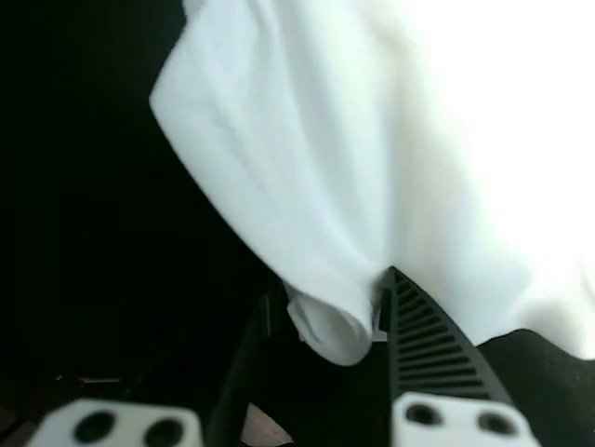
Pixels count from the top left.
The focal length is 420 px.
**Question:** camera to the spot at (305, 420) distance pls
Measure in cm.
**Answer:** Looks like 17.7 centimeters.

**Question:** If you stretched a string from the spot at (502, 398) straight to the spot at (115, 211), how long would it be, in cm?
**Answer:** Somewhere around 11.1 centimeters.

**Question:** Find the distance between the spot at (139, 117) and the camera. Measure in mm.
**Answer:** I'd estimate 112 millimeters.

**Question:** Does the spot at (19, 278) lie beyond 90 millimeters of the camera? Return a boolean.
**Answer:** True

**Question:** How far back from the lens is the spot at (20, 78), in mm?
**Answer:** 109 millimeters, roughly.

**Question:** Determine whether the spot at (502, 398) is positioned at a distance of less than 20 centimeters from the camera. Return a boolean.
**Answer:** True

